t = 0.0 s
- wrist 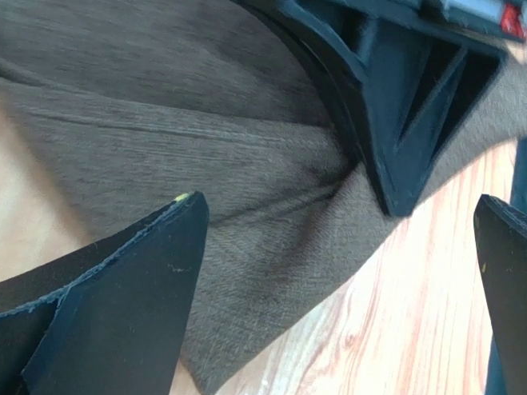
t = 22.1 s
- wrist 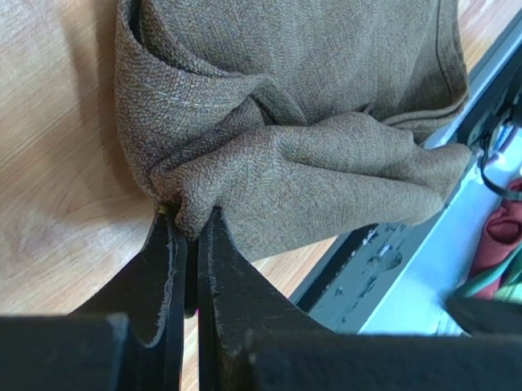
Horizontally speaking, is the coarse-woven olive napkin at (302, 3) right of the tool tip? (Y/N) Y
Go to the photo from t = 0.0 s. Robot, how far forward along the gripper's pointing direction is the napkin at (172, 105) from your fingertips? 6.8 cm
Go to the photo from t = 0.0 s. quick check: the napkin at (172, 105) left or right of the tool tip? left
